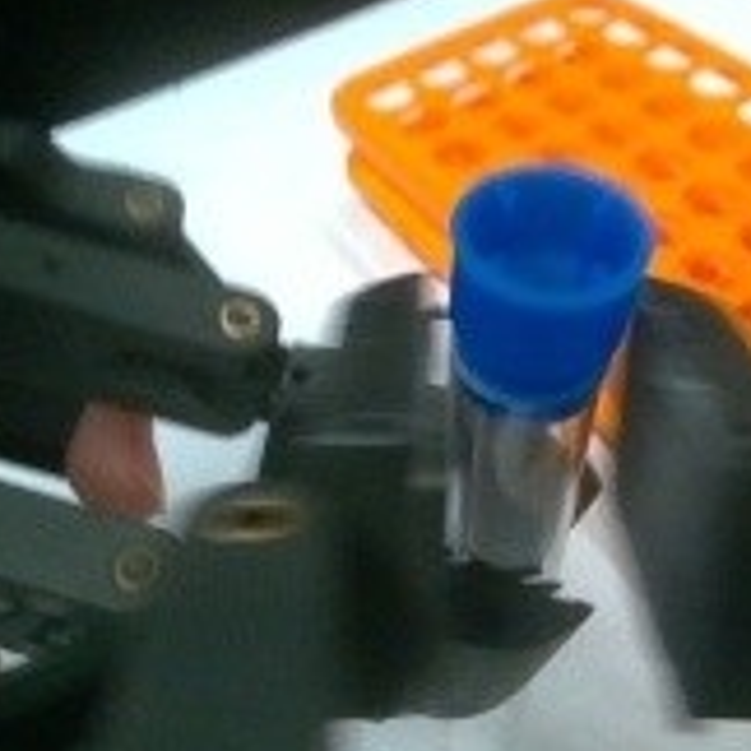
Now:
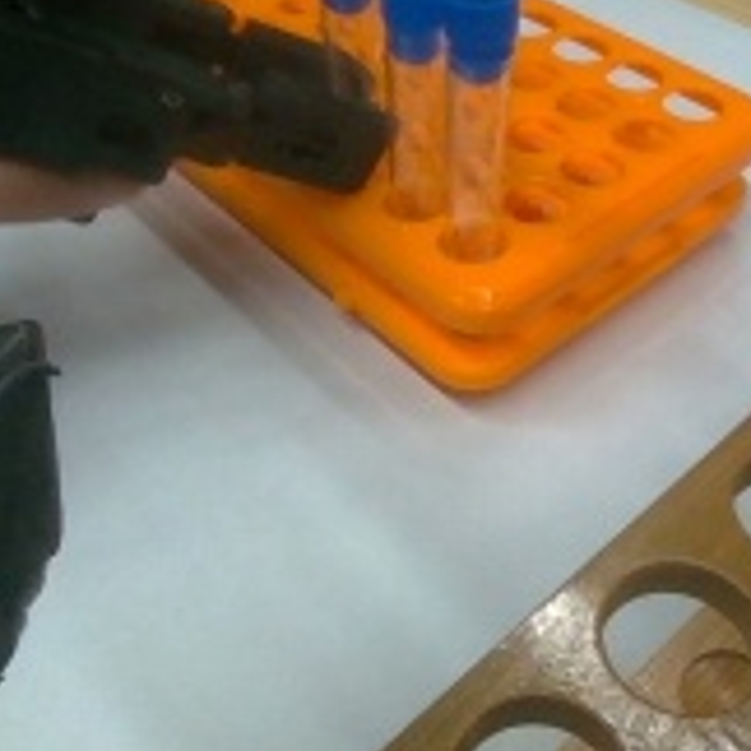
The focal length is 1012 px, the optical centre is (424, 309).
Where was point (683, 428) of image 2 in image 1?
out of view
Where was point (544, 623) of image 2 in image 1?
out of view
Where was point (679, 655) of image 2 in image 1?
out of view
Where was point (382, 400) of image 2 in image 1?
hidden
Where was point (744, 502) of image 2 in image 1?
out of view
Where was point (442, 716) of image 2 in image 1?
out of view
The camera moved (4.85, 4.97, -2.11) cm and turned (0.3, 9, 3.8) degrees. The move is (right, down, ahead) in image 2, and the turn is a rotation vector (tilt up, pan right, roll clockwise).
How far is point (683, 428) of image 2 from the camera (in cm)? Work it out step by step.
In image 1: out of view, so can't triangulate
Depth by eye: about 27.4 cm
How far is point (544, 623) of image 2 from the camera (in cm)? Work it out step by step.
In image 1: out of view, so can't triangulate
Depth by eye: about 14.1 cm
